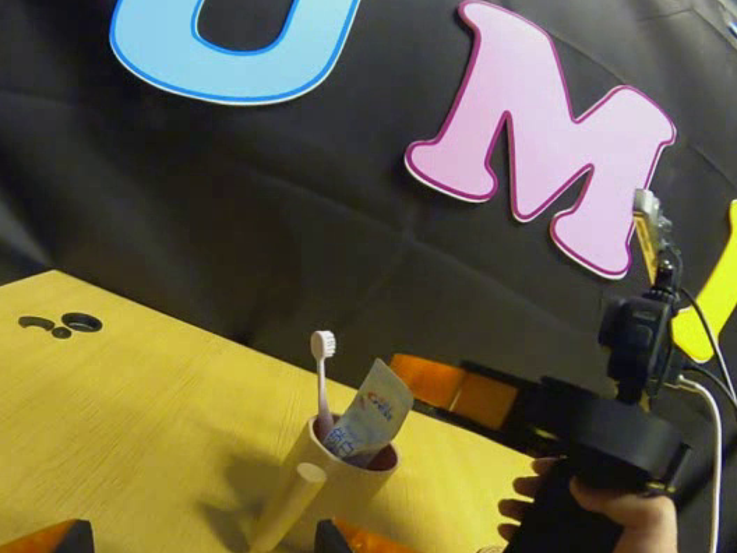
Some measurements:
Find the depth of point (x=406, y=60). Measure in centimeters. About 47.2 centimeters.
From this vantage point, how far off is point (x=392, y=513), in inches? About 13.6 inches.
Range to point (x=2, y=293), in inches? About 16.2 inches.
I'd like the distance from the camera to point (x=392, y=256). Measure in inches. About 21.6 inches.
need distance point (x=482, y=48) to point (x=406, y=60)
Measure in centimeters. About 10.2 centimeters.
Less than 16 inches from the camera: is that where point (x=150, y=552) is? Yes.
